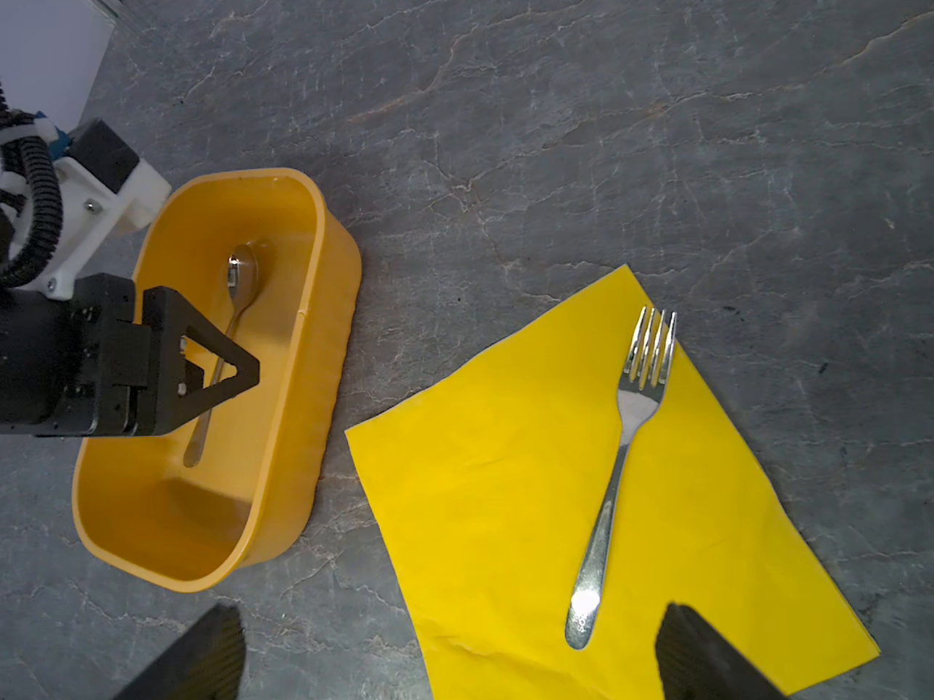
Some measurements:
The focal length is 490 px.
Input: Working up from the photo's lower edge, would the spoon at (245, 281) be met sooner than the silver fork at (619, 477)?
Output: No.
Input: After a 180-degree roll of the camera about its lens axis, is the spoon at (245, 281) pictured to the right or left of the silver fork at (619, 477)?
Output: Right.
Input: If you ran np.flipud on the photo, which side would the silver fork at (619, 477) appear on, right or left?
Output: Right.
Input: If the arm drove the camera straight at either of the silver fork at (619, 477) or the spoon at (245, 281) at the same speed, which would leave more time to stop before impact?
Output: The spoon.
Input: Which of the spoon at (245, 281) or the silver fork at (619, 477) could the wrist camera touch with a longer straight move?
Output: The spoon.
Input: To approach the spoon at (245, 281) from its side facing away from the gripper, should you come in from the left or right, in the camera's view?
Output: Left.
